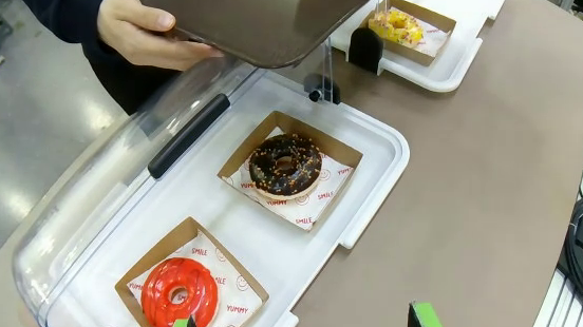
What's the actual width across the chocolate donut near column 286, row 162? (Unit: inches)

3.6 in

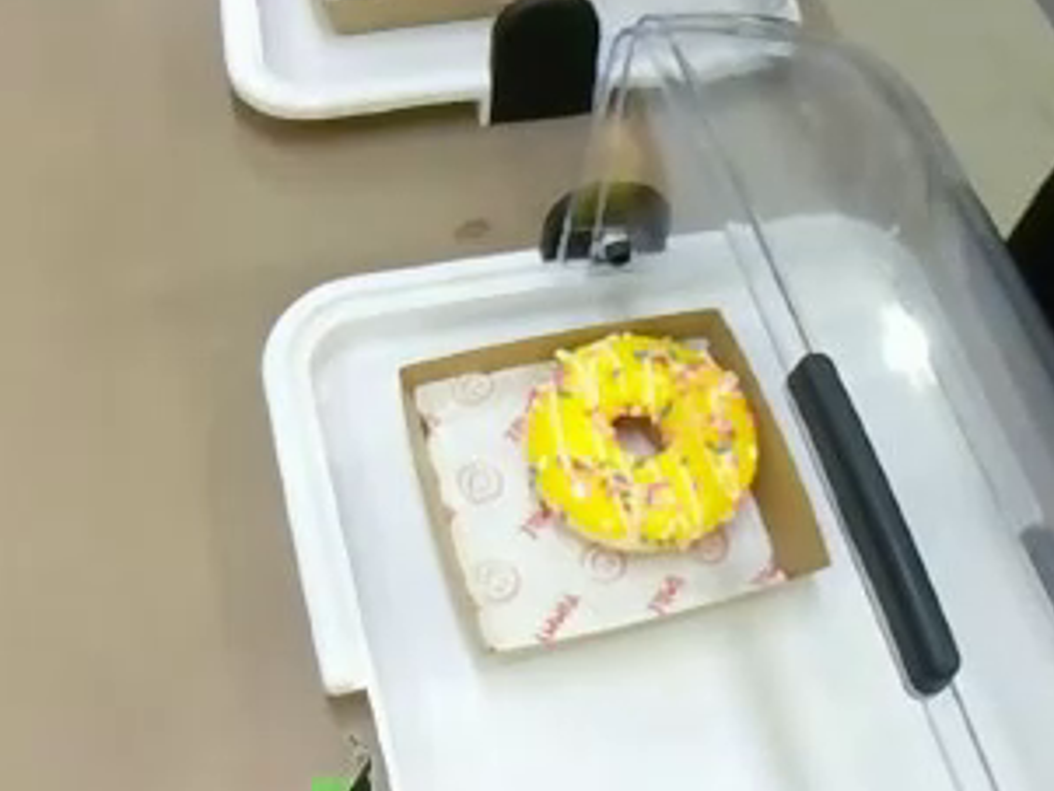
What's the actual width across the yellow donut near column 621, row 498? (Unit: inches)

3.6 in

